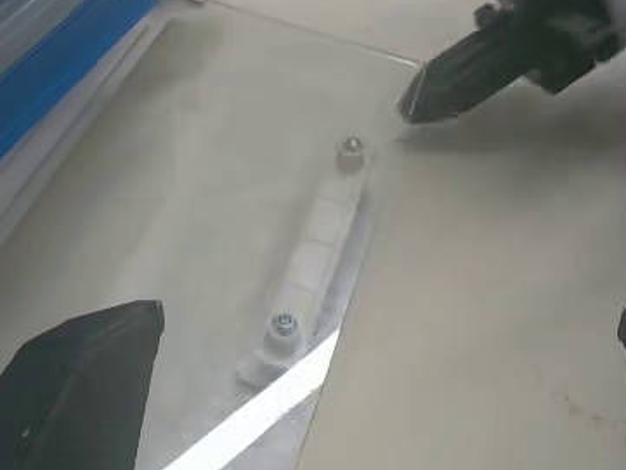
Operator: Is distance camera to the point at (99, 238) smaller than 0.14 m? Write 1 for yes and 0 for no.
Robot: 0
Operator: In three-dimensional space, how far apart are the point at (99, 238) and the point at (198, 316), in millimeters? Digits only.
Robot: 54
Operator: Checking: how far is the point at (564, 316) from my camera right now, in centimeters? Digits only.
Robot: 28.2
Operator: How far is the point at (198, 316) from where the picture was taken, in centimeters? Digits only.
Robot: 26.8
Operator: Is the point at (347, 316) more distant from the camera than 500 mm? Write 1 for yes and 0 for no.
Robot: 0
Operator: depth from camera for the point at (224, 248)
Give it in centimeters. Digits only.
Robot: 28.8
